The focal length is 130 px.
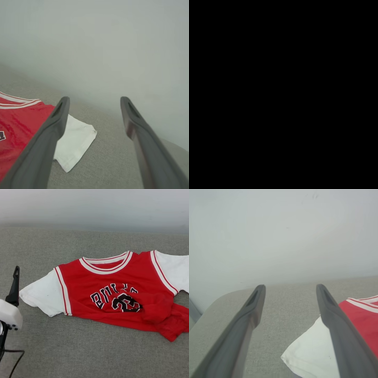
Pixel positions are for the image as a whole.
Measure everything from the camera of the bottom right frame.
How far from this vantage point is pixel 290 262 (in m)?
0.573

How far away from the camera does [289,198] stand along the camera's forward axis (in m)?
0.434

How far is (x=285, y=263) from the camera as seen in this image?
1.901ft

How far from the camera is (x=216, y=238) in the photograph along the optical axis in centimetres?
54.6

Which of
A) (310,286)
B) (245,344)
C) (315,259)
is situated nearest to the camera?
(245,344)

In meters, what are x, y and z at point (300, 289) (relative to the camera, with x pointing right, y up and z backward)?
(0.055, -0.020, -0.418)

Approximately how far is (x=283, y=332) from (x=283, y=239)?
36.8cm

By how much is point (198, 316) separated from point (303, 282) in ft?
2.176

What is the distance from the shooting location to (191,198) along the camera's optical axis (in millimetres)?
468

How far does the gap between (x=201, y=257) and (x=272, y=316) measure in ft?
1.571

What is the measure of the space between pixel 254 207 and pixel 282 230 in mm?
127

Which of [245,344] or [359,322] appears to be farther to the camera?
[359,322]

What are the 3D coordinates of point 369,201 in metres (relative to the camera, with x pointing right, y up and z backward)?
(0.301, 0.288, -0.407)

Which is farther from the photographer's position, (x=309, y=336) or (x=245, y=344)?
(x=309, y=336)

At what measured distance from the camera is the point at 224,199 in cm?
46.0

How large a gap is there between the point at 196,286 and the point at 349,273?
77.9 centimetres

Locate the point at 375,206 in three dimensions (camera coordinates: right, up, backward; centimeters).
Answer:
(32.7, 27.6, -41.3)

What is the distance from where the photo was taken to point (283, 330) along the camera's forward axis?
0.293m

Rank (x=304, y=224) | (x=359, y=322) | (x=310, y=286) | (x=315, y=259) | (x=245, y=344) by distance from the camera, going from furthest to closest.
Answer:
(x=315, y=259), (x=304, y=224), (x=310, y=286), (x=359, y=322), (x=245, y=344)

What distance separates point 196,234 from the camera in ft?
1.789

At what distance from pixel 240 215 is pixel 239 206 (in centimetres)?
2.9

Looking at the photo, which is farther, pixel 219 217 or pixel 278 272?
pixel 278 272

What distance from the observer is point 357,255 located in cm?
52.0
